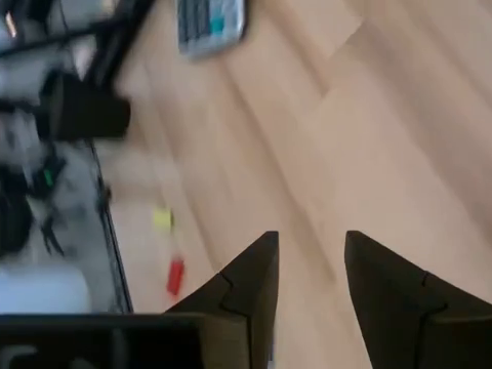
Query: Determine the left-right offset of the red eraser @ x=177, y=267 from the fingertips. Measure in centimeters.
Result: It comes to 14.4 centimeters left.
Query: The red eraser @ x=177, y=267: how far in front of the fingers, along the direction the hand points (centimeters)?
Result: Approx. 25.2 centimeters.
